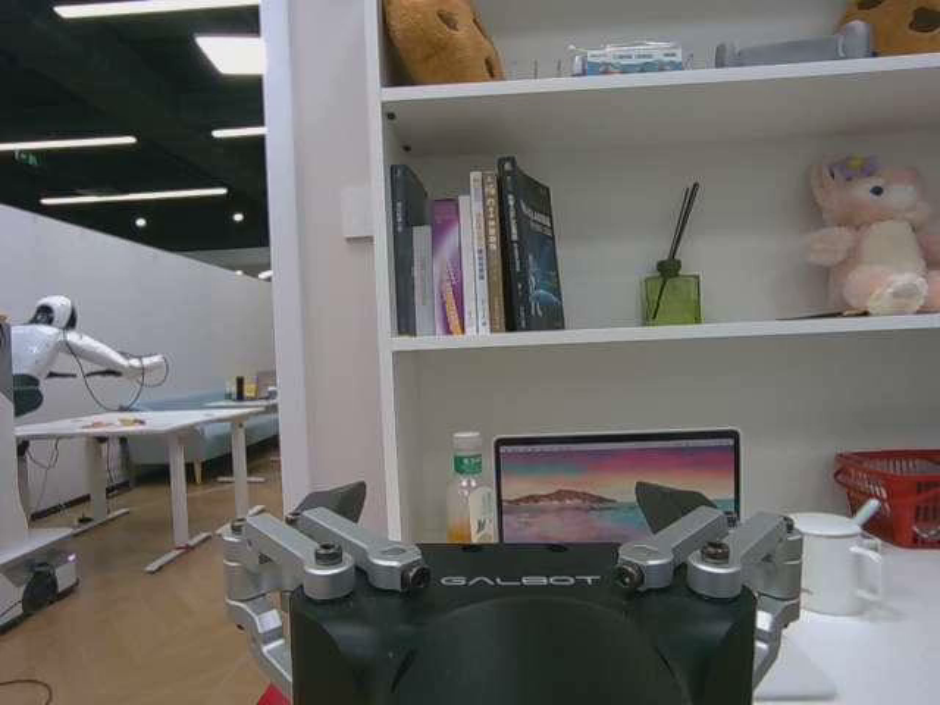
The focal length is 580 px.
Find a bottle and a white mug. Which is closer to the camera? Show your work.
Bottle: pixel (472, 503), depth ≈ 81.5 cm
White mug: pixel (843, 566), depth ≈ 66.0 cm
Comparison: 66.0 < 81.5
Closer to the camera: white mug
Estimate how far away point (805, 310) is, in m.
1.007
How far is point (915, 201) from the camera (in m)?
0.900
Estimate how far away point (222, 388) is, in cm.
648.1
